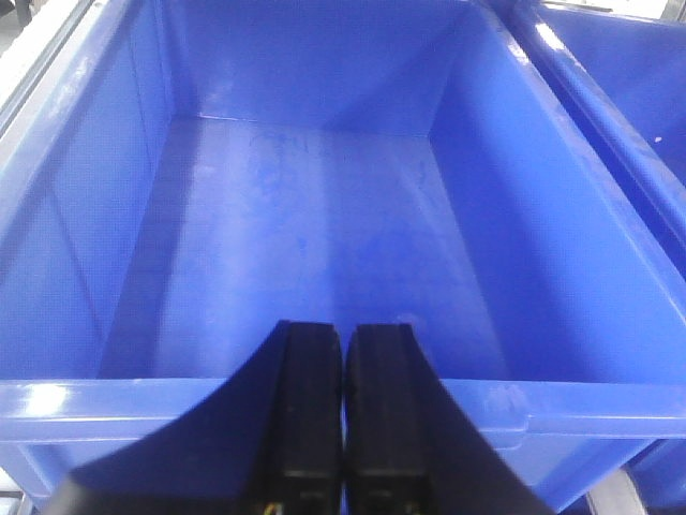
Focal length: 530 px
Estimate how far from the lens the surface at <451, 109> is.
Estimated at 58.8cm.
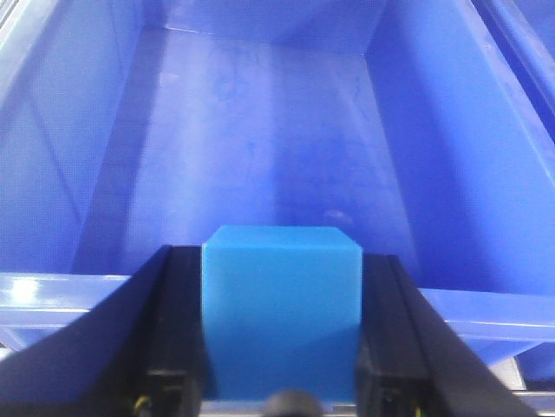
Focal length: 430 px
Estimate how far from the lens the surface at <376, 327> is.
Estimated at 8.3cm.
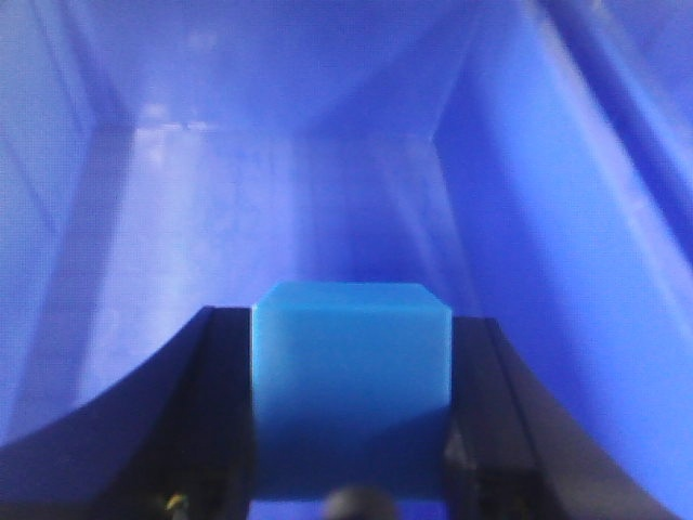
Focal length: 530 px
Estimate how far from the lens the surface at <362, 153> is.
Estimated at 49.9cm.
